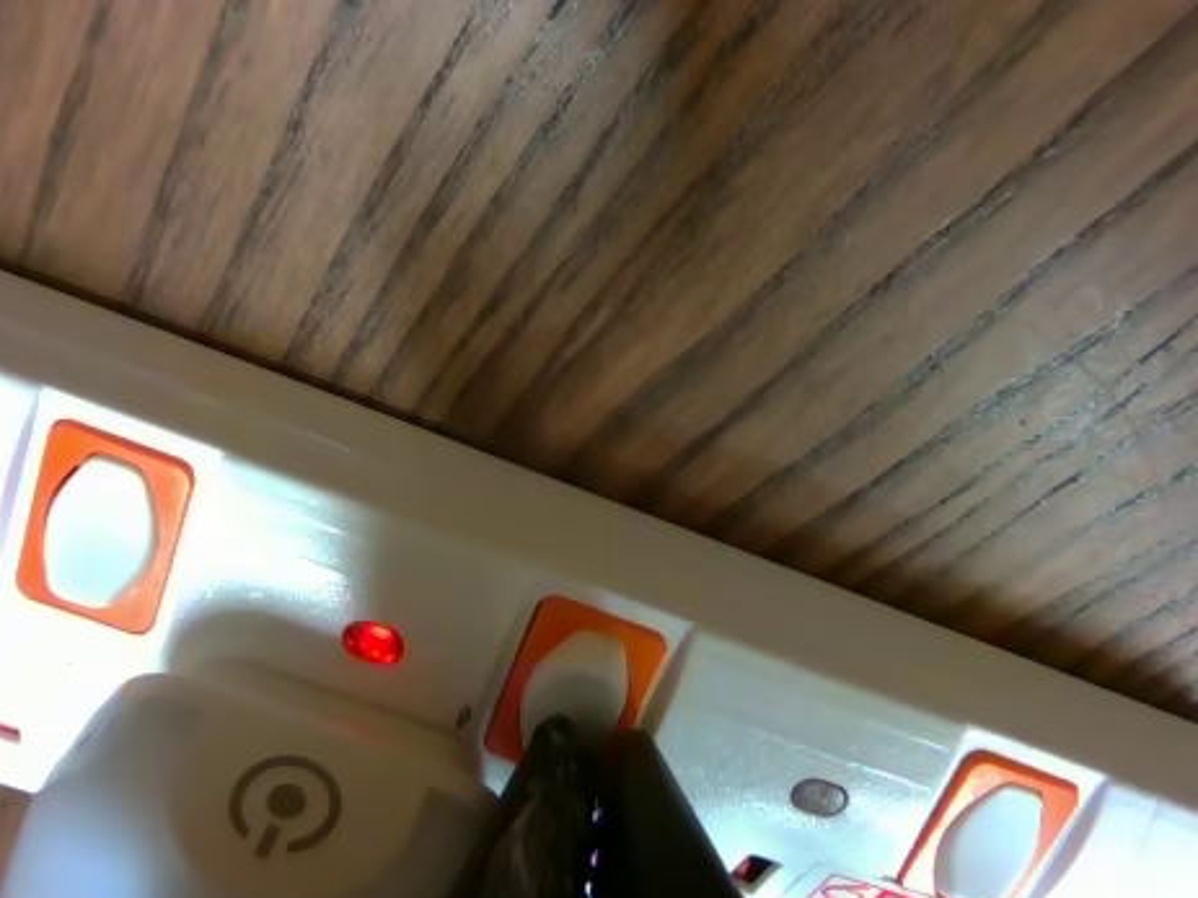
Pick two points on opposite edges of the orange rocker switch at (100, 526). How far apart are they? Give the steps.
Actual size: about 1.5 cm
Opposite edges: (32, 507), (174, 548)
Apparent size = sqrt((174 - 32)^2 + (548 - 507)^2) = 148 px
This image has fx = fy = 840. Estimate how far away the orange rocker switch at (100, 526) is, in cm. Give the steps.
Distance from the camera = focal length * actual size / apparent size = 840 * 1.5 / 148 = 8.5 cm
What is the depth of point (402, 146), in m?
0.085
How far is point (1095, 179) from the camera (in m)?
0.080
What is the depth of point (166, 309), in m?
0.098
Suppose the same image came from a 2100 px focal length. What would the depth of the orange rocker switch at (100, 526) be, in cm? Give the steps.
Distance from the camera = focal length * actual size / apparent size = 2100 * 1.5 / 148 = 21.3 cm
